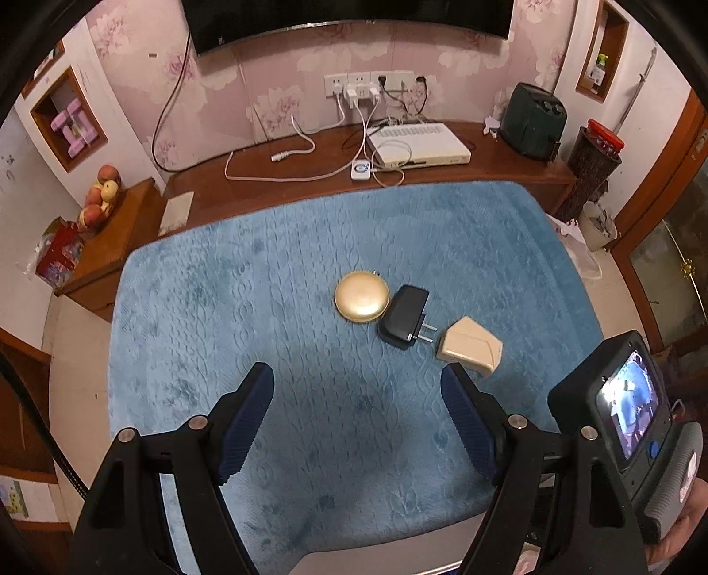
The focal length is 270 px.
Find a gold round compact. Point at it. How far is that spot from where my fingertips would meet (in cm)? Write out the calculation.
Where the fingertips would meet: at (354, 367), depth ≈ 13.1 cm
Gold round compact: at (362, 292), depth ≈ 26.5 cm
Forward = object depth − fingertip depth = 26.5 − 13.1 = 13.4 cm
Right of the fingertips ≈ 0.8 cm
Down from the fingertips ≈ -3.9 cm
Straight-line distance = √(forward² + right² + down²) = √(13.4² + 0.8² + (-3.9)²) = 14.0 cm
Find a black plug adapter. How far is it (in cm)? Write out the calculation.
Position in the image: (402, 324)
Opposite edges: (398, 289), (410, 346)
Span in pixels = √((410 − 398)² + (346 − 289)²) = 58 px
Actual span ≈ 5.5 cm
Depth = focal length × actual span / span in pixels = 270 × 5.5 / 58 = 25.6 cm
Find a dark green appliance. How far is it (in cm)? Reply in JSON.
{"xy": [534, 118], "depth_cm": 69.4}
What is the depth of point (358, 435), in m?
0.222
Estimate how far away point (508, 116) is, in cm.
81.0
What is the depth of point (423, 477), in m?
0.202
